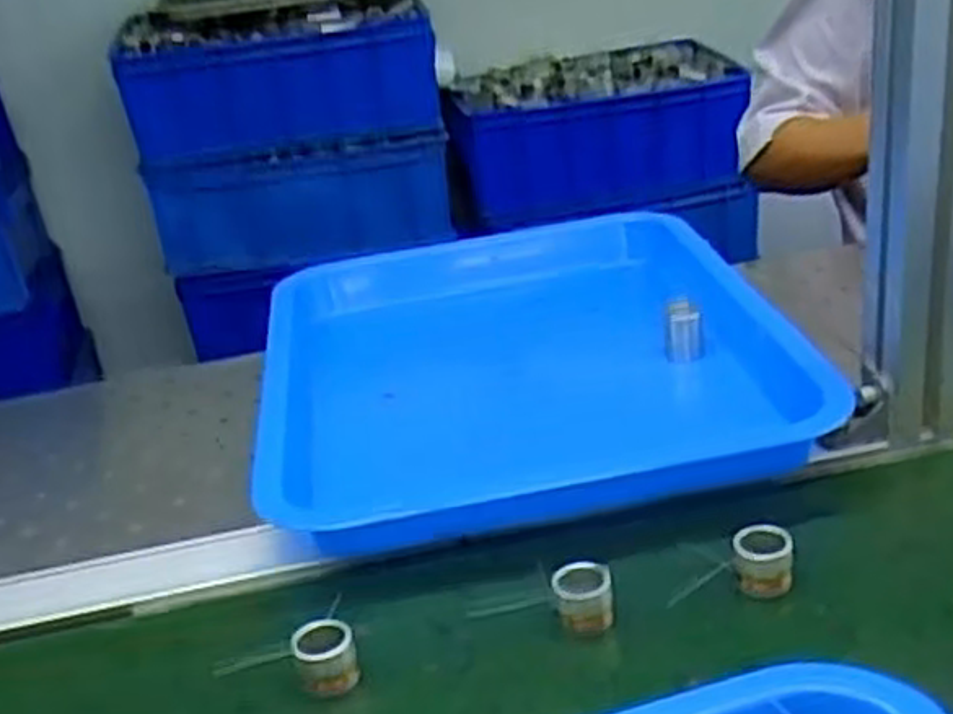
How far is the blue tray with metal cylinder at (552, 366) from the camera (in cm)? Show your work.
Endpoints: (251, 491), (852, 384)
Actual span ~ 37.8 cm
Span in the image = sqrt((852 - 251)**2 + (491 - 384)**2) = 610 px
Focal length ~ 1140 px
Depth = focal length * actual span / span in the image = 1140 * 37.8 / 610 = 70.6 cm
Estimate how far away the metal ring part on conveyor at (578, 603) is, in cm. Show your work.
Endpoints: (581, 561), (581, 636)
Actual span ~ 3.3 cm
Span in the image = 636 - 561 = 75 px
Depth = focal length * actual span / span in the image = 1140 * 3.3 / 75 = 50.2 cm
